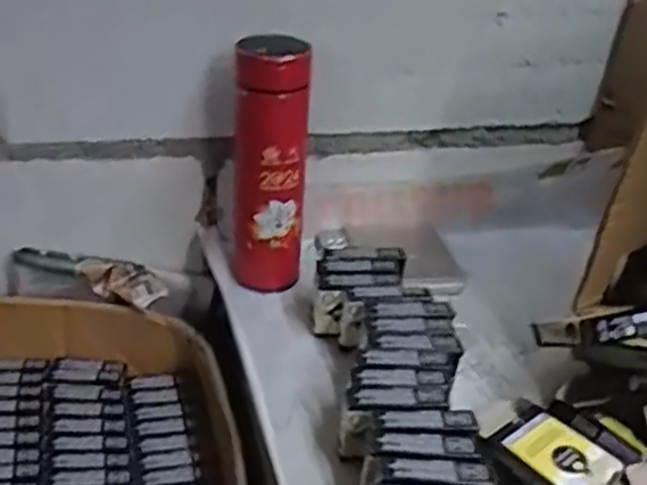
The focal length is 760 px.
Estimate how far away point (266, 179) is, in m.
0.65
